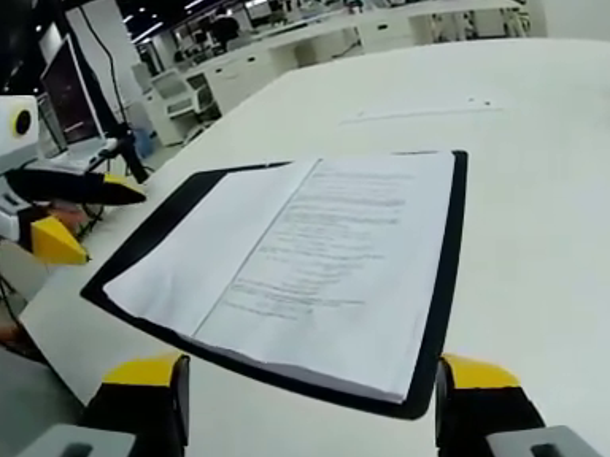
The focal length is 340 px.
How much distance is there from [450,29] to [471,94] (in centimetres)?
435.4

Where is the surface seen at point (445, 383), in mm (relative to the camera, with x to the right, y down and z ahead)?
(38, 43, 80)

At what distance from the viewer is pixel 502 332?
7.72 inches

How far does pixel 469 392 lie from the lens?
71mm

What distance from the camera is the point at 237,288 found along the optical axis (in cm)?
31.1

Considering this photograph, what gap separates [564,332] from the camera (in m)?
0.172

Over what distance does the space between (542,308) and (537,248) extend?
0.062m

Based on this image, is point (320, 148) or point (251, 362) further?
point (320, 148)

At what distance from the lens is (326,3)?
188.16 inches

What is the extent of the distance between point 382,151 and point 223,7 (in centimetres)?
618.1

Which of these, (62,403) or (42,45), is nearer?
(62,403)

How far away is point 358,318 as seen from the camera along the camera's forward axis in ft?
0.782

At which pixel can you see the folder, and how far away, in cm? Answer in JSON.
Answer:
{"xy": [308, 251], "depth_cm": 31.9}

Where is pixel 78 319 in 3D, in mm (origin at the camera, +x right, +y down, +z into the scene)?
(-312, 129, 376)

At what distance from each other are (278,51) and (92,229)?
2.505 m

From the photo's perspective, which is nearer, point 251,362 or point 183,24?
point 251,362

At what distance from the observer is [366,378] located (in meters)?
0.198

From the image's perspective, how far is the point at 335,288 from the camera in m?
0.271
